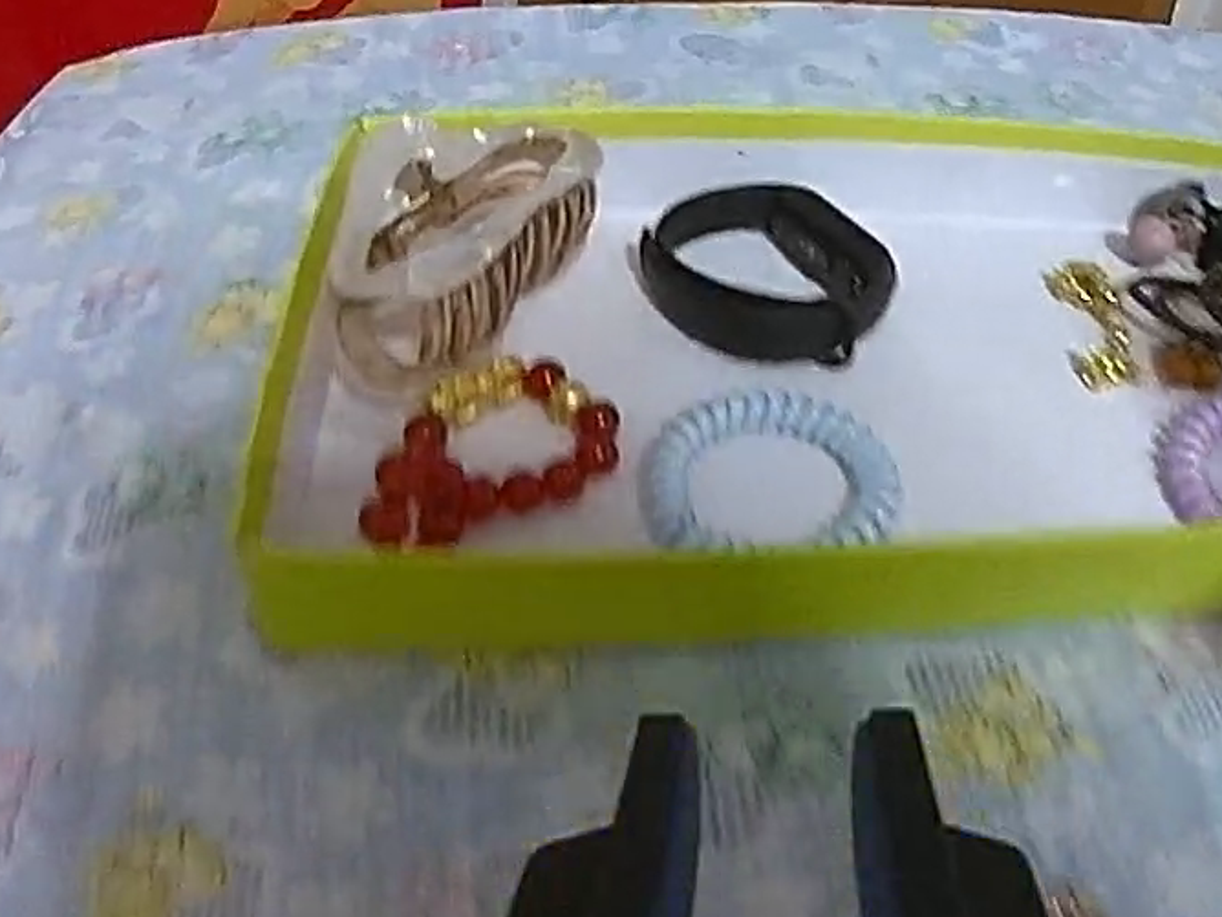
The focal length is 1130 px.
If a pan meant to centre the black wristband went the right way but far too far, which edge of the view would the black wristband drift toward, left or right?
left
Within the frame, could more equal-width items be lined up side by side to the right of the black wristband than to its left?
no
